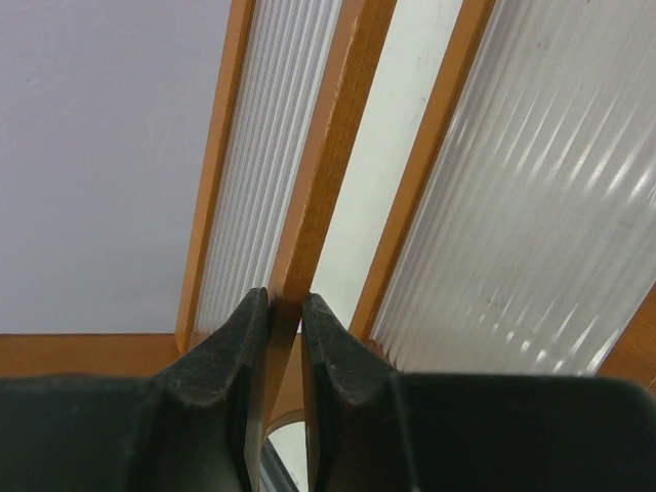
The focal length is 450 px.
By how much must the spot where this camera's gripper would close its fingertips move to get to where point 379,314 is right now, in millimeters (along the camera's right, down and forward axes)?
(55, 36, 209)

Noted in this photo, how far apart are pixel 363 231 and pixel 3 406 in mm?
363

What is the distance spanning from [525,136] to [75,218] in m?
0.437

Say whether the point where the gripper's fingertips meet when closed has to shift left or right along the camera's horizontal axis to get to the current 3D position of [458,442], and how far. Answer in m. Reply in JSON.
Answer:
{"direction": "right", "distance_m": 0.023}

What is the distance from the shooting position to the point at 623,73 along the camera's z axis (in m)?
0.208

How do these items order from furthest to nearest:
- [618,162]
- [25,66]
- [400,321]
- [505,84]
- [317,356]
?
[25,66], [400,321], [505,84], [618,162], [317,356]

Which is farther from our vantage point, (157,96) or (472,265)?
(157,96)

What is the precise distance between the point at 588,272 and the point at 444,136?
13.0 centimetres

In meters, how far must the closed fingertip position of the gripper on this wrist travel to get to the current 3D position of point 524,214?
0.162

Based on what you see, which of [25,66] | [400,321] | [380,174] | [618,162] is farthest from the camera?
[25,66]

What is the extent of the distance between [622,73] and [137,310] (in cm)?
49.1

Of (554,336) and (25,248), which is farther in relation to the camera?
(25,248)

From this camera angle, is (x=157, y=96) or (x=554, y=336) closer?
(x=554, y=336)

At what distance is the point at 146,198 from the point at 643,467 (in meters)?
0.518

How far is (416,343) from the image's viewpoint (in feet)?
1.047

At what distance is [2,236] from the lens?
43.2 cm

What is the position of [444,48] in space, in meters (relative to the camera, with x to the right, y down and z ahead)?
(0.079, -0.136, 0.311)

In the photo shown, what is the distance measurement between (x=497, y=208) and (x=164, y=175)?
372mm

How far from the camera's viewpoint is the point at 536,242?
0.242 meters

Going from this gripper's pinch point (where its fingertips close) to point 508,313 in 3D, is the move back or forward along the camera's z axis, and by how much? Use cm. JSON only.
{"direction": "forward", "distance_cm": 10.6}

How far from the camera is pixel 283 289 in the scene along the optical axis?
13.9cm

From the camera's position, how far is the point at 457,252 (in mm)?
290

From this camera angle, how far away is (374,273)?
351mm

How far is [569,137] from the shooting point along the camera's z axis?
23.1 centimetres

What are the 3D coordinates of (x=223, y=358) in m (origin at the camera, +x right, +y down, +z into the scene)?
(-0.021, 0.022, 0.086)

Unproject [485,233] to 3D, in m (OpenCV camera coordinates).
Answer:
(0.093, -0.008, 0.272)

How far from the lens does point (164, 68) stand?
0.475 meters
